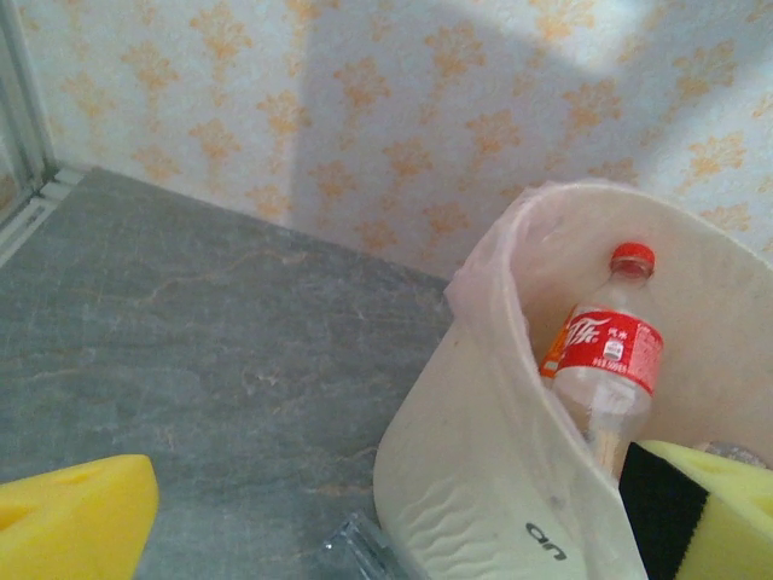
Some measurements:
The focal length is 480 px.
What horizontal-and-vertical displacement aligns the gripper with the bin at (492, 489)? Roughly is fine. Answer: Right 6 cm, down 14 cm
how far in front of the tool tip is the bin, along the approach
Roughly is fine. Answer: About 11 cm
